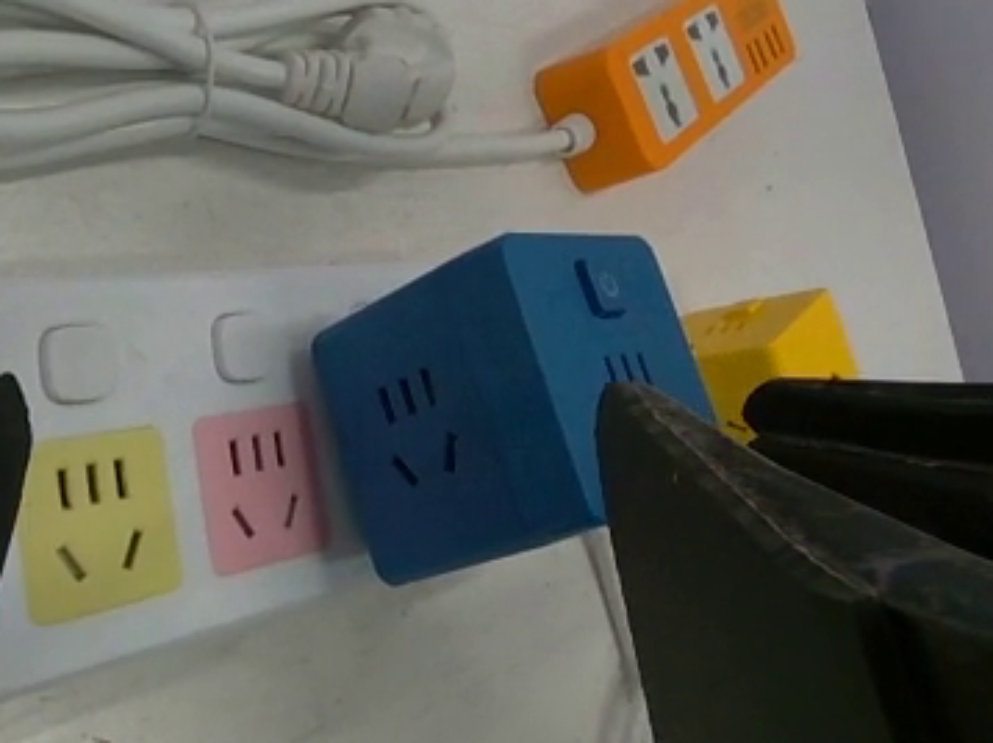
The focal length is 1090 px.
Which side of the image centre has room free of the orange power strip, left or right?
Left.
Which side of the orange power strip, left or right in the camera view, faces away from the blue cube plug?
Right.
Which direction should a lid resting on the yellow cube at (744, 342) be shifted in the image to cover the blue cube plug instead, right or left?
Left.
Would telling the robot to swing its gripper leftward in the camera frame send it toward it or away from it, with respect to the yellow cube at (744, 342)?
Away from it.
